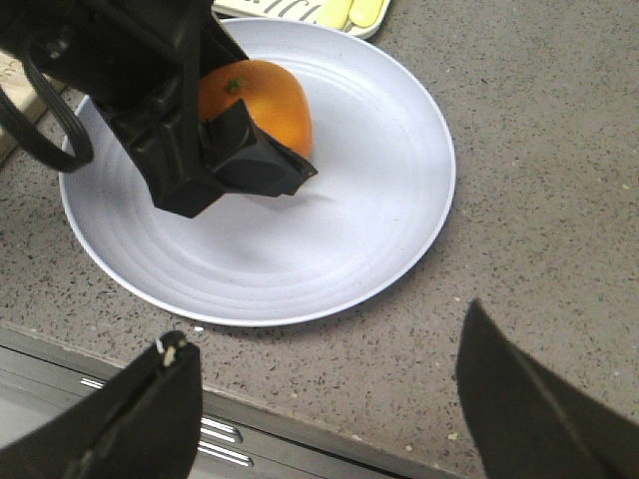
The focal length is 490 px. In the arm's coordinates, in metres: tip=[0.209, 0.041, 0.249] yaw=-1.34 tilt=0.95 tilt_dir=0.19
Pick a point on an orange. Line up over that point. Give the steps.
Orange: pixel (268, 100)
Spot straight below the gripper: (313, 461)
Offset right in the picture ≈ -0.025 m
Offset up in the picture ≈ 0.168 m
Picture right, in the arm's axes = (cos(yaw), sin(yaw)) = (cos(-1.34), sin(-1.34)) = (0.229, -0.973)
Picture up, in the arm's axes = (-sin(yaw), cos(yaw)) = (0.973, 0.229)
Move = offset right * picture right + offset up * picture up = -0.025 * (0.229, -0.973) + 0.168 * (0.973, 0.229) = (0.158, 0.063) m
Goal = tip + move = (0.209, 0.041) + (0.158, 0.063) = (0.367, 0.104) m
Distance to move = sqrt(0.158^2 + 0.063^2) = 0.170 m
Lined up before the move (within 0.02 m)? 0.170 >= 0.02, so no
